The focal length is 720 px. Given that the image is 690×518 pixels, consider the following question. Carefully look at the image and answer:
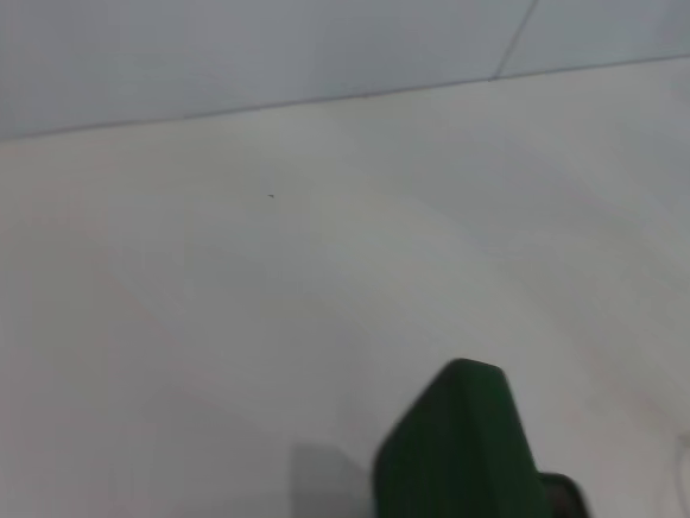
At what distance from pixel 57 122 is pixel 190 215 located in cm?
7.1

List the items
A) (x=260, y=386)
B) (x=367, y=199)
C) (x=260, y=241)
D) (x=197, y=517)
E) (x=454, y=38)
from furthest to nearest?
(x=454, y=38) > (x=367, y=199) > (x=260, y=241) > (x=260, y=386) > (x=197, y=517)

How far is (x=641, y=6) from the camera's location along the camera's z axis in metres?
0.581

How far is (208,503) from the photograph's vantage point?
0.718ft

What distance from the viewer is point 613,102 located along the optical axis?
0.568m

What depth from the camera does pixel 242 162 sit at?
0.350 m

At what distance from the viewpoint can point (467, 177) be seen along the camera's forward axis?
0.412 metres

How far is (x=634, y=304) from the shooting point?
37.7 centimetres

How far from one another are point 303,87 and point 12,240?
7.34 inches

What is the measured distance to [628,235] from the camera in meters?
0.427

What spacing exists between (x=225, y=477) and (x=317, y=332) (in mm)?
75

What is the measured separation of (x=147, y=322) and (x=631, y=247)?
283mm

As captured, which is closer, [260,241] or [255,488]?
[255,488]

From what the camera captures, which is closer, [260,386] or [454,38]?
[260,386]

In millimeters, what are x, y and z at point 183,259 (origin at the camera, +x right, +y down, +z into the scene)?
(-65, 0, 289)

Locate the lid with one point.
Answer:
[461,456]

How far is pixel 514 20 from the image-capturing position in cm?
48.2

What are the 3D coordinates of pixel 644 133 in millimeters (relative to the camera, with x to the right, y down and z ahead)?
(221, -93, 545)
